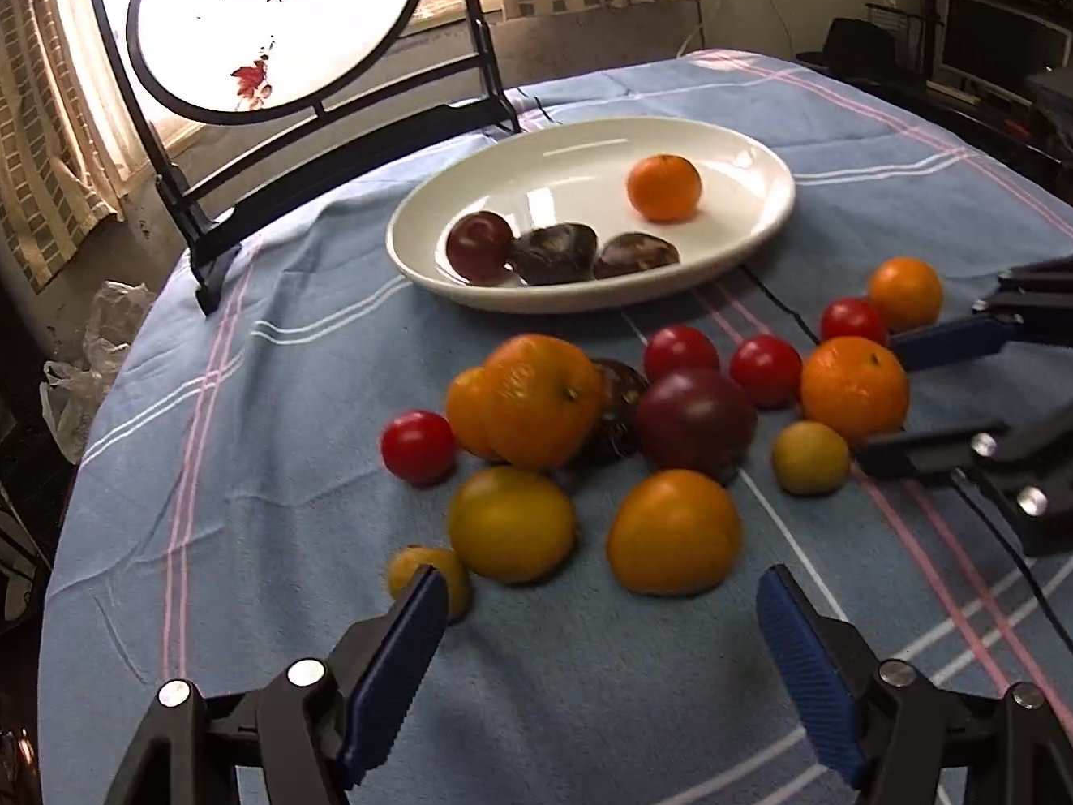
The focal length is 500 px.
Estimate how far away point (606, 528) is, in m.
0.17
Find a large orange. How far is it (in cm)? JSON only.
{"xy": [852, 391], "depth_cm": 15.6}
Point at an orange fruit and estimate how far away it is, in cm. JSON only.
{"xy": [674, 533], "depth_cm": 13.6}
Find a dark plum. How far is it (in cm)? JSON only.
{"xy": [479, 243], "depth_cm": 23.7}
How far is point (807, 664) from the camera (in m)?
0.08
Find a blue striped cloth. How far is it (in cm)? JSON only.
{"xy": [609, 764], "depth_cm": 12.1}
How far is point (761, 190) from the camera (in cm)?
27.4
